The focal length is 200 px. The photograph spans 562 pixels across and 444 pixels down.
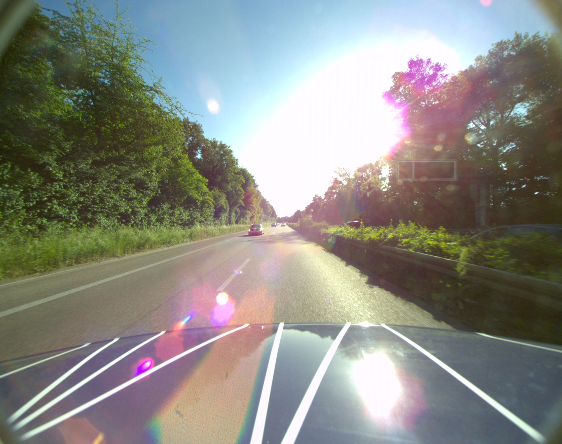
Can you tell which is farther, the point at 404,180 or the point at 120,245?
the point at 404,180

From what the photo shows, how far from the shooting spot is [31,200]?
941 cm

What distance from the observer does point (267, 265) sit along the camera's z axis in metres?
7.76

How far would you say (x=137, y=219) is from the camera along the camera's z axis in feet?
52.4

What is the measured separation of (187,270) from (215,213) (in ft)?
94.4

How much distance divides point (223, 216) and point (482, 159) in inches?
1419

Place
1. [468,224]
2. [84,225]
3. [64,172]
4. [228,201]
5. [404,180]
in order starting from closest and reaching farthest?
[64,172], [84,225], [404,180], [468,224], [228,201]

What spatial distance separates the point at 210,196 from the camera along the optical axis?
32137mm

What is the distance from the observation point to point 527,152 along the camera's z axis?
16.3 metres

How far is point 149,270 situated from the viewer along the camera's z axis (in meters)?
7.51

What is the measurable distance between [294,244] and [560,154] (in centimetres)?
1753

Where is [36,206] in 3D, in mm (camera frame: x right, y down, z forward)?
(-12430, -913, 9980)

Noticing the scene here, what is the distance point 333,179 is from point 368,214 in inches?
1122

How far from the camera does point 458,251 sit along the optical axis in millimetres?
4189

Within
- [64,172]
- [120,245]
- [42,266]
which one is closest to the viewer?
[42,266]

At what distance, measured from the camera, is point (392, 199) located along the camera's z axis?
36.0 meters

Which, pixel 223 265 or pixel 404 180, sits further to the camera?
pixel 404 180

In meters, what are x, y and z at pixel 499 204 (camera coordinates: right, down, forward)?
(20.24, -1.82, 18.37)

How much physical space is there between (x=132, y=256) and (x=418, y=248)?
42.2ft

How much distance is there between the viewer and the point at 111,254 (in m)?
9.42

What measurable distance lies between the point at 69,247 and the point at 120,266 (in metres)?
2.00

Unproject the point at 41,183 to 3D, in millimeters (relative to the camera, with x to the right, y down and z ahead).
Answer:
(-12444, -2108, 10214)

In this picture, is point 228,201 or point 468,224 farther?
point 228,201
